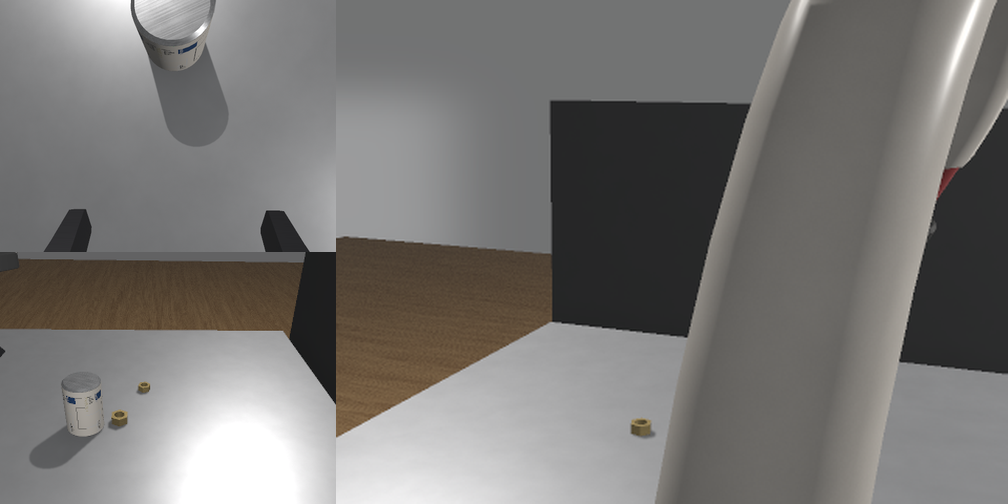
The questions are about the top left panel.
Prompt: How far does the can near (173, 21) lie from the point of view of this shot, in inches? Round it.
Response: 9 in

Prompt: How far does the surface at (194, 237) lie from the point of view of this shot, in inches? Round it.
Response: 13 in

Prompt: How far does the surface at (316, 128) lie from the point of view of this shot, in inches? Round it.
Response: 13 in

Prompt: How far does the surface at (97, 59) lie from the point of view of this shot, in inches? Round it.
Response: 14 in

Prompt: How far does the surface at (54, 203) lie from the point of view of this shot, in inches? Round it.
Response: 14 in

Prompt: How far does the surface at (91, 10) lie from the point of view of this shot, in inches? Round it.
Response: 14 in

